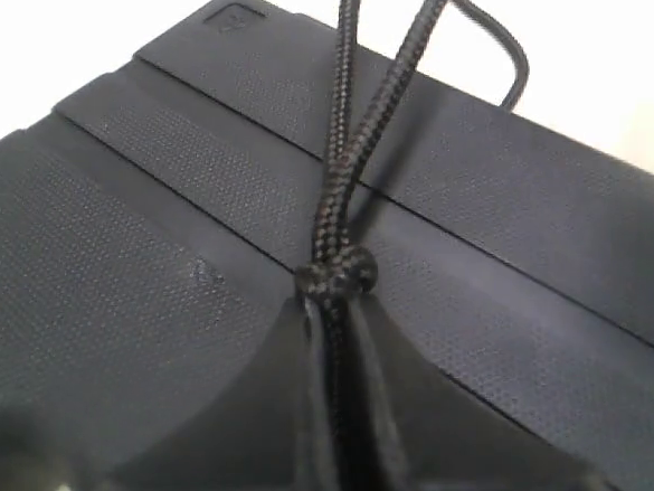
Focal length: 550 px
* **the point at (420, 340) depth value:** 14 cm
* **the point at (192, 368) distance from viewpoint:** 14 cm
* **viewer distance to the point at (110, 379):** 14 cm
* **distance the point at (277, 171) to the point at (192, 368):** 7 cm
